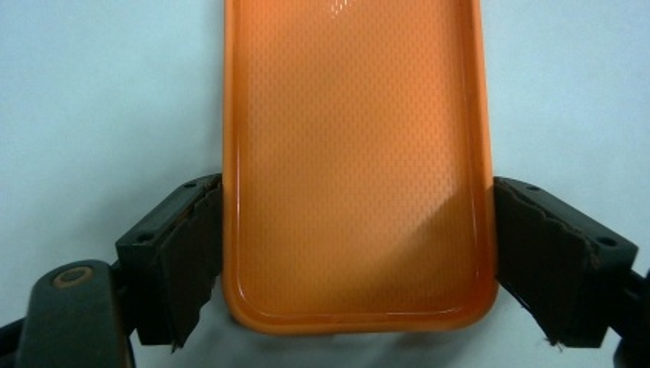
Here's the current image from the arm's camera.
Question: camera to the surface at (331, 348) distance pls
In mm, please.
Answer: Looks like 85 millimetres.

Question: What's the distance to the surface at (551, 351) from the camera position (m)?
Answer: Roughly 0.096 metres from the viewpoint.

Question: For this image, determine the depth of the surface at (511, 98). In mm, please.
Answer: Estimated at 105 millimetres.

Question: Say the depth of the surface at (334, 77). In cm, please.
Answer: About 9.1 centimetres from the camera.

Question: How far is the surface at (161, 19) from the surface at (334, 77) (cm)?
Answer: I get 6.3 centimetres.

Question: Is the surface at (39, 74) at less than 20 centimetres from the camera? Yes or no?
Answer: yes

